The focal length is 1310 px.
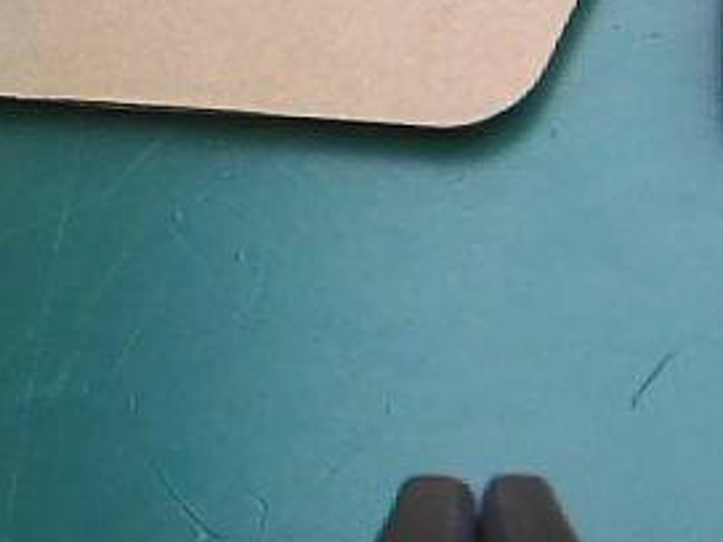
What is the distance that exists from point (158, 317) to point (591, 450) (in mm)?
81

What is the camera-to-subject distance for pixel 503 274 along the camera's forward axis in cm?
23.2

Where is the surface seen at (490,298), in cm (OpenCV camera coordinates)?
(2.3, 0.5, 23.1)

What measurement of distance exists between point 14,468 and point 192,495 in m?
0.03

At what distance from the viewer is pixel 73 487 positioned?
0.763 feet

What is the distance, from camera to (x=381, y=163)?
0.24m

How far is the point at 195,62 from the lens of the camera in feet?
0.82

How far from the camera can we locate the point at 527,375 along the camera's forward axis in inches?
8.88

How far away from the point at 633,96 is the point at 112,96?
9.8 cm

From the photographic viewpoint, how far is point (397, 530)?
0.10m

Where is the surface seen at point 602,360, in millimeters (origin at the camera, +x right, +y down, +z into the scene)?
(41, 15, 224)

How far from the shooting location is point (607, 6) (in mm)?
243

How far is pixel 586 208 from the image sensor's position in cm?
23.3

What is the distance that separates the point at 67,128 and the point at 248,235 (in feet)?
0.14

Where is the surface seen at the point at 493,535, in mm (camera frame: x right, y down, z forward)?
(10, 21, 104)

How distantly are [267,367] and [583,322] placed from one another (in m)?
0.06

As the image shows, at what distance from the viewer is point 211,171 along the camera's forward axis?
24.8 cm

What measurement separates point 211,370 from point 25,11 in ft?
0.27
